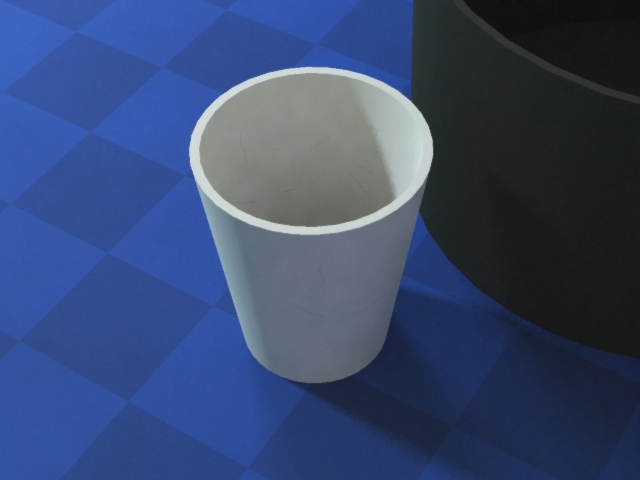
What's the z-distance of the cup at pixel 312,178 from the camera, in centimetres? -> 41.4 centimetres.
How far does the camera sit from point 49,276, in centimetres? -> 44.5 centimetres.
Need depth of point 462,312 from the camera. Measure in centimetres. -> 43.1 centimetres.
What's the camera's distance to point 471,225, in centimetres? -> 42.0 centimetres.
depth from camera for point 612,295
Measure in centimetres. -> 39.5 centimetres.
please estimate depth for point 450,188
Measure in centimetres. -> 42.2 centimetres.
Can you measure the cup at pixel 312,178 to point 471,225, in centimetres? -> 5.9 centimetres.
